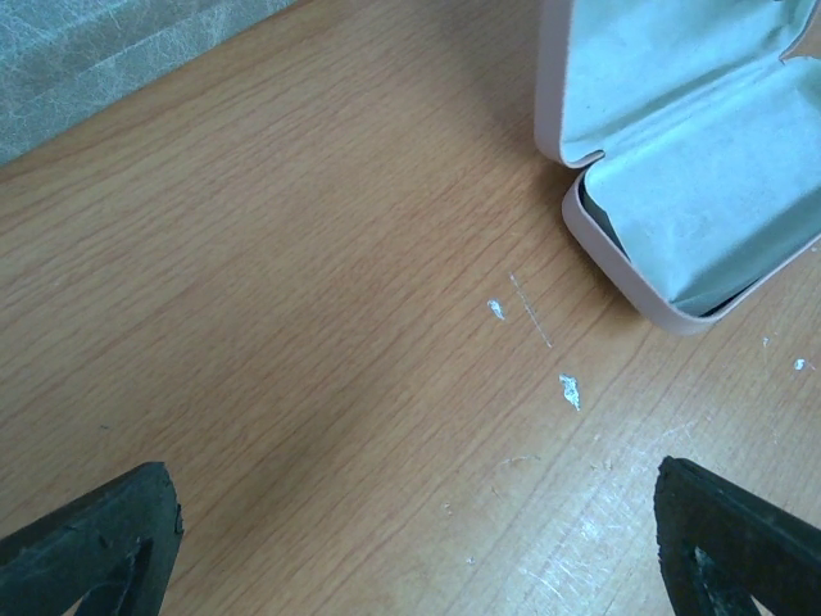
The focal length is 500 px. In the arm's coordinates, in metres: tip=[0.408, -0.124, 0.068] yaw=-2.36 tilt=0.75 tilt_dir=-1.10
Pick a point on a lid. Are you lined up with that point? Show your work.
Lid: at (617, 60)
Where the gripper would land, going straight down: (361, 477)
Error right in the image ≈ 0.094 m
Error up in the image ≈ 0.152 m
Image right, in the arm's axes = (cos(yaw), sin(yaw)) = (cos(-2.36), sin(-2.36)) = (-0.710, -0.704)
Image up, in the arm's axes = (-sin(yaw), cos(yaw)) = (0.704, -0.710)
Move = error right × image right + error up × image up = 0.094 × (-0.710, -0.704) + 0.152 × (0.704, -0.710) = (0.040, -0.174) m
Goal = tip + move = (0.408, -0.124) + (0.040, -0.174) = (0.448, -0.298) m
Length of the move = √(0.040² + (-0.174)²) = 0.179 m
Lined up (within 0.02 m)? 0.179 ≥ 0.02, so no
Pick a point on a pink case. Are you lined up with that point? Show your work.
Pink case: at (566, 32)
Where the gripper would land, going straight down: (361, 477)
Error right in the image ≈ 0.051 m
Error up in the image ≈ 0.128 m
Image right, in the arm's axes = (cos(yaw), sin(yaw)) = (cos(-2.36), sin(-2.36)) = (-0.710, -0.704)
Image up, in the arm's axes = (-sin(yaw), cos(yaw)) = (0.704, -0.710)
Move = error right × image right + error up × image up = 0.051 × (-0.710, -0.704) + 0.128 × (0.704, -0.710) = (0.054, -0.127) m
Goal = tip + move = (0.408, -0.124) + (0.054, -0.127) = (0.462, -0.251) m
Length of the move = √(0.054² + (-0.127)²) = 0.138 m
Lined up (within 0.02 m)? 0.138 ≥ 0.02, so no
